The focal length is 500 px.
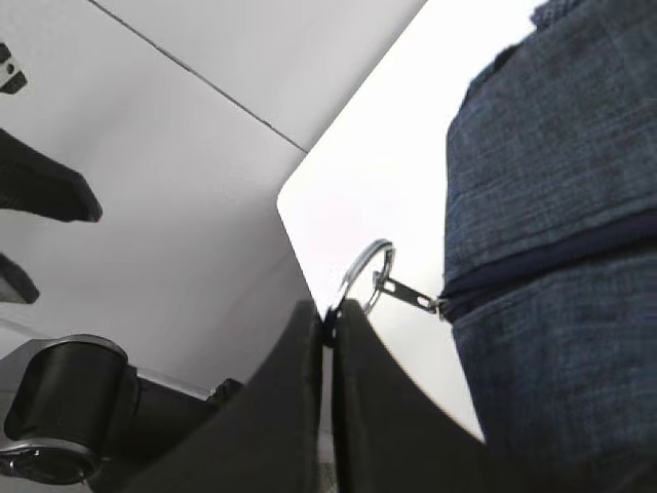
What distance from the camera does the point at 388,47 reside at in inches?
23.52

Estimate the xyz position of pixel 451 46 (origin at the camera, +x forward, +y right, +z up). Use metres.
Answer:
(0.533, 0.127, 0.191)

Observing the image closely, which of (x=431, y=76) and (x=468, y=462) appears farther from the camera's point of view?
(x=431, y=76)

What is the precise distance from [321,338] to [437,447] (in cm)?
3.8

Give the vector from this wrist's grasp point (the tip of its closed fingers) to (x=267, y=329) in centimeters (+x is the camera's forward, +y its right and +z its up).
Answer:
(62.0, -9.2, -12.3)

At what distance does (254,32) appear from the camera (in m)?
0.54

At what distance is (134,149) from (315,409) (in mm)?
532

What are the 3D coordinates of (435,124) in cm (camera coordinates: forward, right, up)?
(49.4, 10.3, 10.1)

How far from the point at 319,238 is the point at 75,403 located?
0.29 m

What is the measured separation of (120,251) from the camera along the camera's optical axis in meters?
0.60

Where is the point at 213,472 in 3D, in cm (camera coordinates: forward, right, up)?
(5.8, -1.4, -2.8)

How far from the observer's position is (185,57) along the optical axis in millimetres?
527

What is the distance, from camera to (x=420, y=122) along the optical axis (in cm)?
51.3

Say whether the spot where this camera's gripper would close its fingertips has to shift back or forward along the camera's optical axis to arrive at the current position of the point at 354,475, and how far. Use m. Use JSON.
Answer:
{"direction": "back", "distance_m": 0.061}

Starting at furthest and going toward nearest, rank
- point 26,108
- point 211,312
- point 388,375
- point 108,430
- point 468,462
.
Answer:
point 211,312 → point 26,108 → point 108,430 → point 388,375 → point 468,462

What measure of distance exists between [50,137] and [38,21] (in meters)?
0.11

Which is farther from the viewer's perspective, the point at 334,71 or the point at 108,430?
the point at 334,71

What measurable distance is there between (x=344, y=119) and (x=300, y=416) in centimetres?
58.3

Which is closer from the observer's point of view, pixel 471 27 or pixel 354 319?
pixel 354 319

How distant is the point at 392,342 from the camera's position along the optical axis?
410 mm

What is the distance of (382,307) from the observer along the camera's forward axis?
0.44 m

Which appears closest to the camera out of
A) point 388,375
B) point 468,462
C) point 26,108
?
point 468,462

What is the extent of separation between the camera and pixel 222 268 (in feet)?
2.18

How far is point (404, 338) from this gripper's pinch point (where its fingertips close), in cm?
29.2

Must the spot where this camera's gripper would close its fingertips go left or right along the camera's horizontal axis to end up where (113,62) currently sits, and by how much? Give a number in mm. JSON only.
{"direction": "left", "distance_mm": 214}

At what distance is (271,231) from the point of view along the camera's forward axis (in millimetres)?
662

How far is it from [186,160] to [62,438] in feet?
1.07
